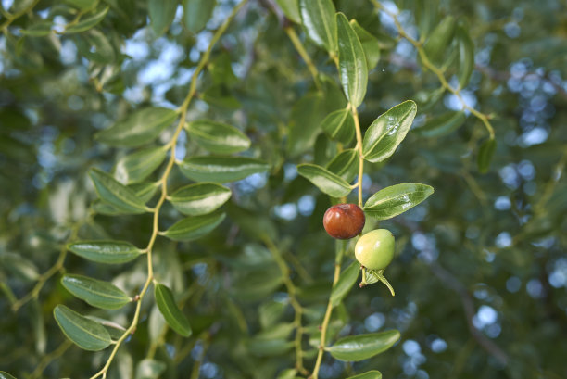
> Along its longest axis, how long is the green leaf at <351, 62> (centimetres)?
5.4 centimetres
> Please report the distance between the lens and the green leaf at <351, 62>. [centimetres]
47.0 centimetres
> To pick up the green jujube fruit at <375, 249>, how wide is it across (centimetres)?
2.2 centimetres
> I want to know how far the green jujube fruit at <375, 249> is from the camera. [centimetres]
40.1 centimetres
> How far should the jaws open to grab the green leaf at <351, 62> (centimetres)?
1.6 centimetres
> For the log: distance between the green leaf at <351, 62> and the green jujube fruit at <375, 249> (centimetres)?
12.6 centimetres
